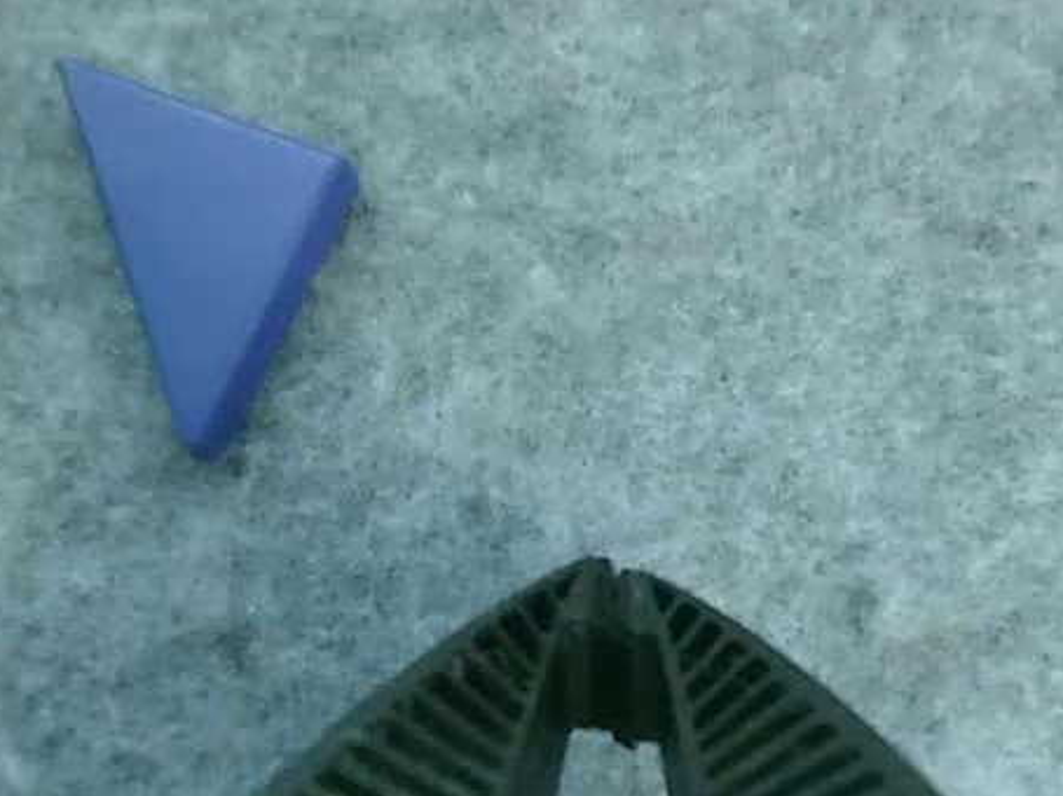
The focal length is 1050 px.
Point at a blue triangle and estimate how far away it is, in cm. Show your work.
Pixel: (223, 209)
Endpoints: (124, 262), (356, 186)
Apparent size = √((356 - 124)² + (262 - 186)²) = 244 px
Physical size ≈ 3.3 cm
Distance from the camera = focal length × physical size / apparent size = 1050 × 3.3 / 244 = 14.2 cm
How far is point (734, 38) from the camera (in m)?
0.163
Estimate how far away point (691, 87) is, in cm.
16.1
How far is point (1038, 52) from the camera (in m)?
0.161
